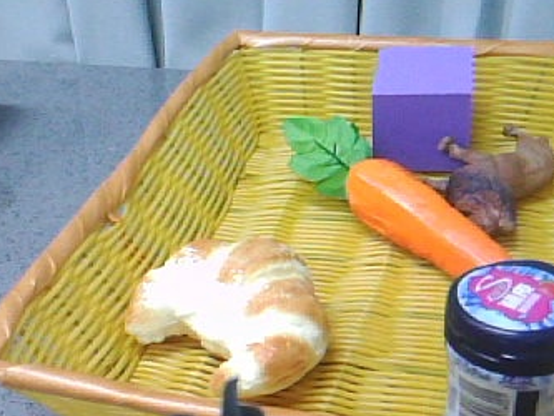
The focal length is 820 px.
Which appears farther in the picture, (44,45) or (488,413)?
(44,45)

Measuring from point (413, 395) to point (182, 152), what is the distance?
215mm

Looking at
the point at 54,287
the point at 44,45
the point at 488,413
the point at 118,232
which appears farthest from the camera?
the point at 44,45

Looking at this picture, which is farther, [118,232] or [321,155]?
[321,155]

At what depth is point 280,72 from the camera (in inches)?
23.57

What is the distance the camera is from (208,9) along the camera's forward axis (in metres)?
0.775

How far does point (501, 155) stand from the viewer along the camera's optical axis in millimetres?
514

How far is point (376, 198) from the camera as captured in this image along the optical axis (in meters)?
0.475

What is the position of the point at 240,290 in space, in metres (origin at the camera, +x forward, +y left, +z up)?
(0.371, 0.017, -0.037)

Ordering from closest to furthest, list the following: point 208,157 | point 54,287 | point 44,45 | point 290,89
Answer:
point 54,287, point 208,157, point 290,89, point 44,45

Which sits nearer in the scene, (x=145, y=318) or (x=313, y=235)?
(x=145, y=318)

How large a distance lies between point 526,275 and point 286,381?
0.108 metres

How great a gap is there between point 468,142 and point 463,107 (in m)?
0.025

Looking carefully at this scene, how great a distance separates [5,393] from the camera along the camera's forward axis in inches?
15.02

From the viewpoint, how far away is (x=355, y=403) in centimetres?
36.7

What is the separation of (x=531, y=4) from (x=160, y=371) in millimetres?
495

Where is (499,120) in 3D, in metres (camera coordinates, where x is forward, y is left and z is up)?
(0.587, -0.152, 0.059)

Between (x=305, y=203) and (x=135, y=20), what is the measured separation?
0.347 m

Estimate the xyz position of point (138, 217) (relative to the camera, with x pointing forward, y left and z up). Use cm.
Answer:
(45.0, 7.7, -0.5)

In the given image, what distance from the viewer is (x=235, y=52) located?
0.593 m

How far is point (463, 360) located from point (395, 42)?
330 millimetres

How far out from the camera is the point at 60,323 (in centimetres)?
35.4

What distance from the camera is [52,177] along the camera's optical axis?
59.3cm
